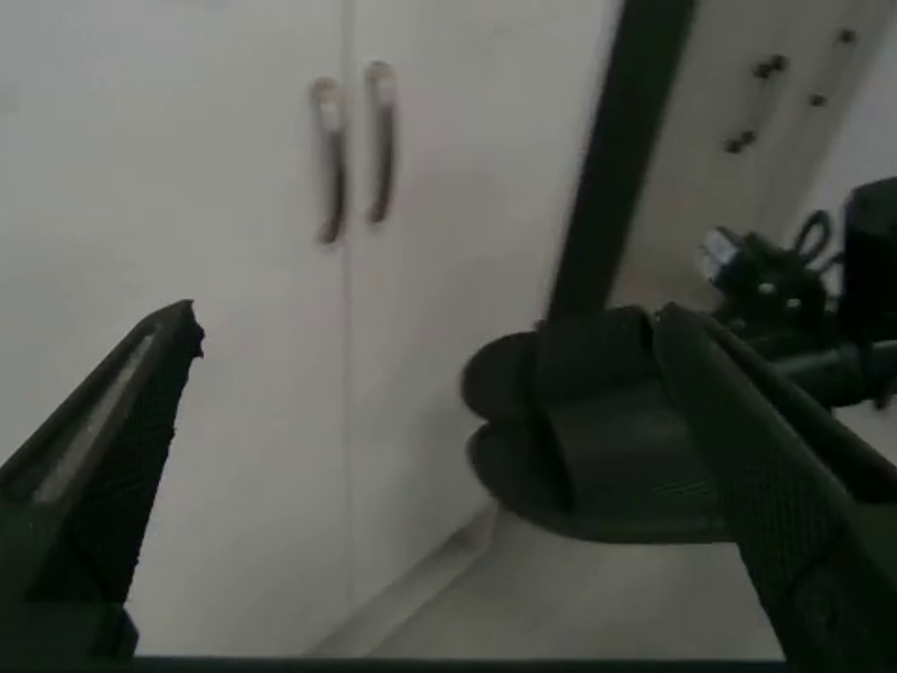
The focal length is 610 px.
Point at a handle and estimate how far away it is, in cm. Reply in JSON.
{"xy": [380, 75], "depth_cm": 25.5}
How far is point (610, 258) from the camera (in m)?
0.58
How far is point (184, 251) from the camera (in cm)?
22.5
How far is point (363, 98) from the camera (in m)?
0.25
